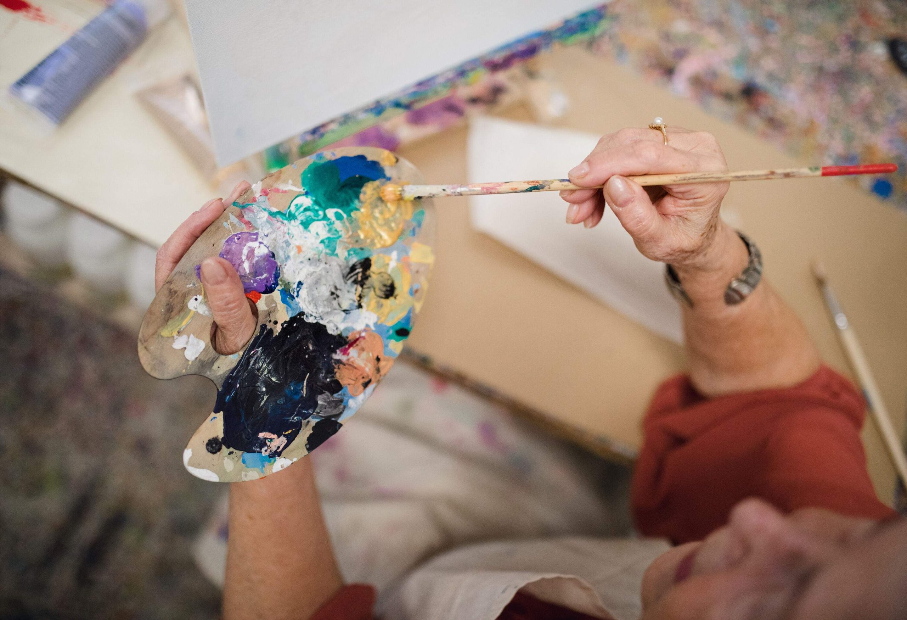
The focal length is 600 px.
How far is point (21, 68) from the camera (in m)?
0.440
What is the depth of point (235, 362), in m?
0.371
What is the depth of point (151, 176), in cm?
47.1
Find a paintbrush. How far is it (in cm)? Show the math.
Location: (675, 178)
Edges: (381, 193), (896, 167)
Size in the image = sqrt((896 - 381)^2 + (193 - 167)^2) = 516 px
Real size ≈ 31.0 cm
Depth = focal length * real size / size in the image = 600 * 31.0 / 516 = 36.0 cm
